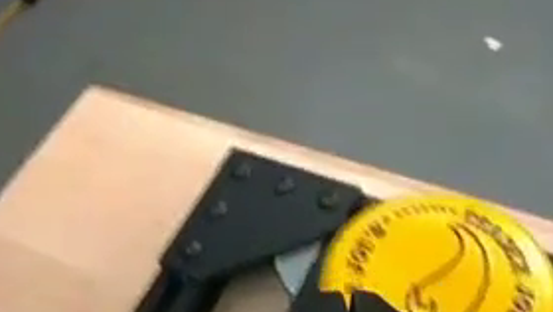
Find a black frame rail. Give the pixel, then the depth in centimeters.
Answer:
(190, 307), 24.2 centimeters

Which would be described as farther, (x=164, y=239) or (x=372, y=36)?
(x=372, y=36)

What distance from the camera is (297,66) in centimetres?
154.0

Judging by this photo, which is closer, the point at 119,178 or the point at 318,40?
the point at 119,178

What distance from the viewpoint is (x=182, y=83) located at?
1.583 metres

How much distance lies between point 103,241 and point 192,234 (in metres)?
0.050

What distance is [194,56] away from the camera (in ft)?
5.356

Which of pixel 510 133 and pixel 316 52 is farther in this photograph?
pixel 316 52

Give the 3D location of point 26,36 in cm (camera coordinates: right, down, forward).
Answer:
(-69.6, -33.0, 183.3)

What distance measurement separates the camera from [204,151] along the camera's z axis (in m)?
0.306

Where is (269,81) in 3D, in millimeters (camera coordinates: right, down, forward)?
(-15, -171, 1526)

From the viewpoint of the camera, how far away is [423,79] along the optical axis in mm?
1435

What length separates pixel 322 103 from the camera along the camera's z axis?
4.756ft

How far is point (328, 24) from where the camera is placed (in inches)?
63.16

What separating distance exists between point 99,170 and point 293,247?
0.377 feet

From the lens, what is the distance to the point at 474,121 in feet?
4.389

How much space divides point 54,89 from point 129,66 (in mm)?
204

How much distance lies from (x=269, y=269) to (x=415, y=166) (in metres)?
1.087

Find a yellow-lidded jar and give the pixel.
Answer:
(443, 291)
